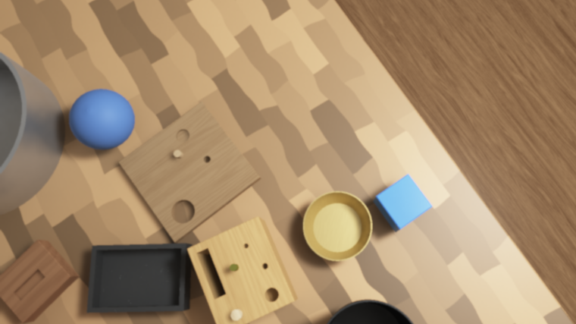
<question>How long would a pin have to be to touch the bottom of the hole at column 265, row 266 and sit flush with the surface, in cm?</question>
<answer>1</answer>
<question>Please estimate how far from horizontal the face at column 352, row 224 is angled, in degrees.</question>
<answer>0</answer>
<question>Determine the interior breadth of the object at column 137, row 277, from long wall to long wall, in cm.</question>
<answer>6</answer>
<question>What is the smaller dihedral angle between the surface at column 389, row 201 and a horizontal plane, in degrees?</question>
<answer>0</answer>
